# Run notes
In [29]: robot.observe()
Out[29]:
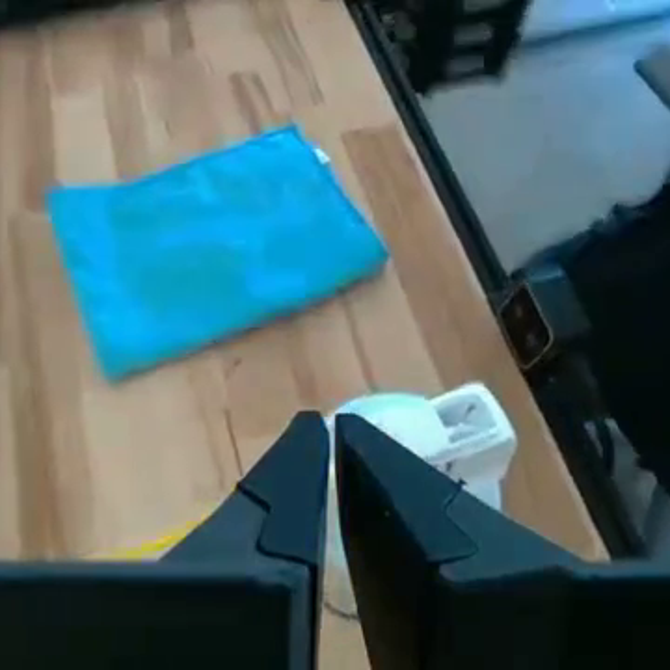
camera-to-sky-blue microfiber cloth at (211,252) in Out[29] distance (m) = 0.42
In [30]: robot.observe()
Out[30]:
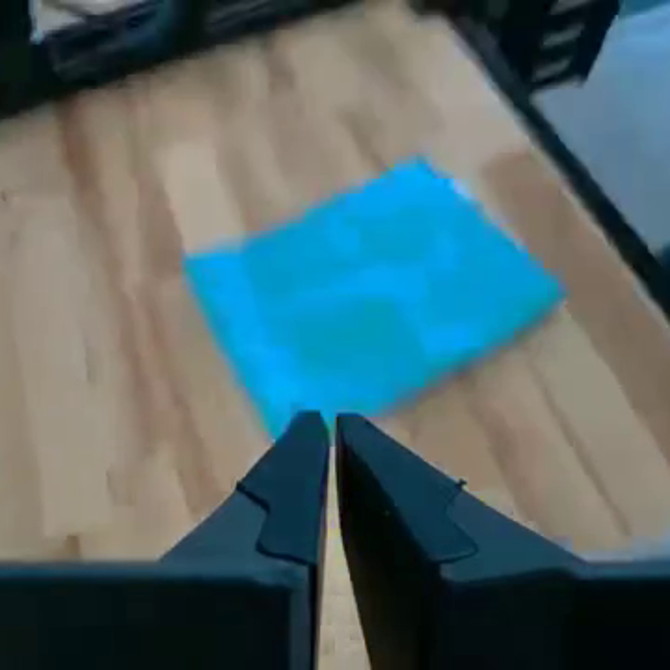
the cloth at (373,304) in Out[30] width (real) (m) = 0.21
